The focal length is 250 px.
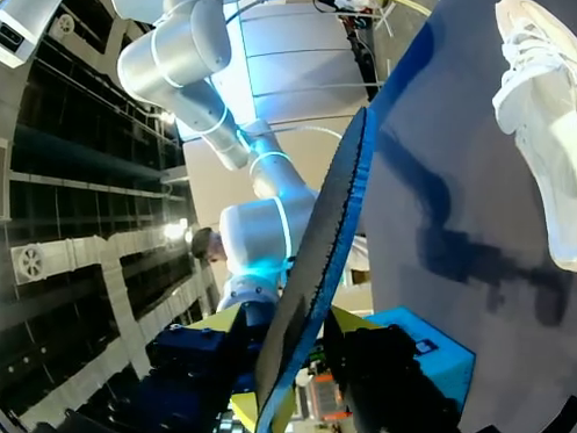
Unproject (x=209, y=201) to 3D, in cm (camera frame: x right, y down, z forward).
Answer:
(-74.1, -14.1, 222.1)

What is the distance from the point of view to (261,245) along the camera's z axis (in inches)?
13.73

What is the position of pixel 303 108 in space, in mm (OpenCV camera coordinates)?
(138, -974, 2065)

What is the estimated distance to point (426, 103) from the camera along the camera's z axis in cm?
40.8

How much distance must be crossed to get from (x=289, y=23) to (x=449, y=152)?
8.413ft

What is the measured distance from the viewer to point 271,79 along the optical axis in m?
2.081

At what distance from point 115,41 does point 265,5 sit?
11.905 ft

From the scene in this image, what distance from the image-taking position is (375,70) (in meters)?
1.995

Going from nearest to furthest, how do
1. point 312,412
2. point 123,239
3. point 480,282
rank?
point 480,282
point 312,412
point 123,239

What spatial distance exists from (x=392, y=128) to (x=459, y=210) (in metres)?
0.307

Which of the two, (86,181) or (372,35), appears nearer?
(372,35)

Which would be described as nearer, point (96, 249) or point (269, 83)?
point (269, 83)

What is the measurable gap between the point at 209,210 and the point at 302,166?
95.8 centimetres

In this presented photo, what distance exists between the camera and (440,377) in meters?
0.309

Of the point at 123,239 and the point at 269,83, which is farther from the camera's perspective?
the point at 123,239

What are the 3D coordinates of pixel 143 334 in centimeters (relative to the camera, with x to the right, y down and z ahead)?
(-339.9, 280.0, 455.0)

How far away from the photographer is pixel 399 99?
0.507 m

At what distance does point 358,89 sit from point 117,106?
210.39 inches

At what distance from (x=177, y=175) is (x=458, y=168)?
21.355 feet

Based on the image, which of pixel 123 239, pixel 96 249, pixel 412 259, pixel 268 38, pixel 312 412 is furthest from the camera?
pixel 123 239

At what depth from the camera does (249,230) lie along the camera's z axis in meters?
0.350

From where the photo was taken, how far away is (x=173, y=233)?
6598 millimetres

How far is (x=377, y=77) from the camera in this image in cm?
200.0
